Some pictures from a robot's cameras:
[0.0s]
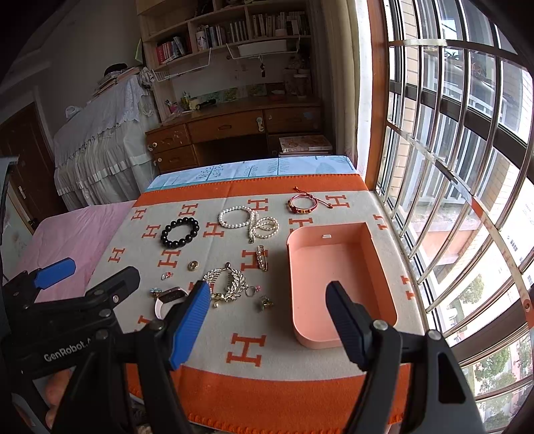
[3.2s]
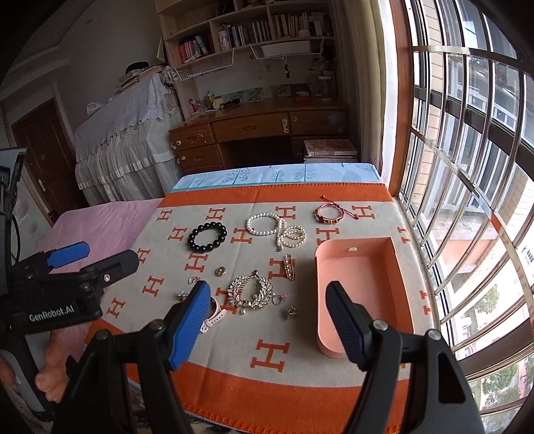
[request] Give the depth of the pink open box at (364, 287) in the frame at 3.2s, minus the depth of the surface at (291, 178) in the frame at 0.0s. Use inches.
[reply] -8.6 in
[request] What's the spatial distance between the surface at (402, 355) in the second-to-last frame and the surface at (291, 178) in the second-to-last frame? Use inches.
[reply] 19.1 in
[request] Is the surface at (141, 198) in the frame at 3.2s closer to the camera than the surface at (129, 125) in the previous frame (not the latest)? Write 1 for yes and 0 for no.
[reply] 0
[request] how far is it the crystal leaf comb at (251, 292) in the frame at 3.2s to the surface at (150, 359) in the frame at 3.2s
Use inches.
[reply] 11.0 in
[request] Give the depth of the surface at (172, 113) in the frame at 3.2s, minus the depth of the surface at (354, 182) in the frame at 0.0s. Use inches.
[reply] 32.1 in
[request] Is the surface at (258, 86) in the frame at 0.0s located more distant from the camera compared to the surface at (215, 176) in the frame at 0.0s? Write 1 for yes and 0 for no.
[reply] 1
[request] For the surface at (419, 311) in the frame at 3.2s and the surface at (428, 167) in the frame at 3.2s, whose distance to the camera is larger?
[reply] the surface at (428, 167) in the frame at 3.2s
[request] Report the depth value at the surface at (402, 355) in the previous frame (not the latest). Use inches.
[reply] 2.4 in
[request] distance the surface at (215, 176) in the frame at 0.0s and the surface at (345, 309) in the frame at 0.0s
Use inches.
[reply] 22.2 in
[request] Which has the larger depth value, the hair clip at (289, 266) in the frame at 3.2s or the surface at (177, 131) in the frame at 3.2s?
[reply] the surface at (177, 131) in the frame at 3.2s
